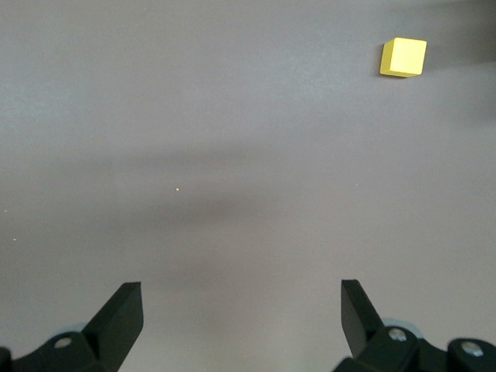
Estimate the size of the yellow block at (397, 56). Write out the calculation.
Actual size ≈ 6.0 cm
Edges: (382, 54), (423, 60)
Size in pixels = √((423 − 382)² + (60 − 54)²) = 41 px
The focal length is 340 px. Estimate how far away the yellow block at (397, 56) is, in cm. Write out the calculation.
Distance from the camera = focal length × actual size / size in pixels = 340 × 6.0 / 41 = 49.8 cm
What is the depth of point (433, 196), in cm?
58.5
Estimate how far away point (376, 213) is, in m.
0.591
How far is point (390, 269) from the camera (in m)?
0.607
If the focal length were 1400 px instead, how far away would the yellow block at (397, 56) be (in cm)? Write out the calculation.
Distance from the camera = focal length × actual size / size in pixels = 1400 × 6.0 / 41 = 204.9 cm
